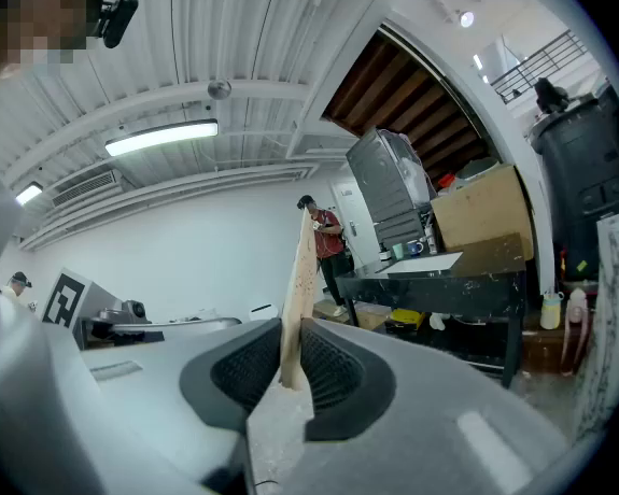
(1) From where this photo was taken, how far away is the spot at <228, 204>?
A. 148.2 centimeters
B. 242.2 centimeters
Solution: B. 242.2 centimeters
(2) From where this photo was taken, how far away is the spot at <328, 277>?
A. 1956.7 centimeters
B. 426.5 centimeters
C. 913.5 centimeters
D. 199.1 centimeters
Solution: D. 199.1 centimeters
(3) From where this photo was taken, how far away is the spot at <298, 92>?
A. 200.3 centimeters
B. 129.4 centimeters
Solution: B. 129.4 centimeters
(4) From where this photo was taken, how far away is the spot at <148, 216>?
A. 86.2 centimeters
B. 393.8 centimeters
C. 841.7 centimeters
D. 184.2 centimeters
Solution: D. 184.2 centimeters
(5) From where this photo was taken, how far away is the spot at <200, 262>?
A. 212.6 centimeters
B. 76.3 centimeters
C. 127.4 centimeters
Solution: A. 212.6 centimeters
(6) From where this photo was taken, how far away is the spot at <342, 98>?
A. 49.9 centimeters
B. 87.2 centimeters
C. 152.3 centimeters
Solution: C. 152.3 centimeters
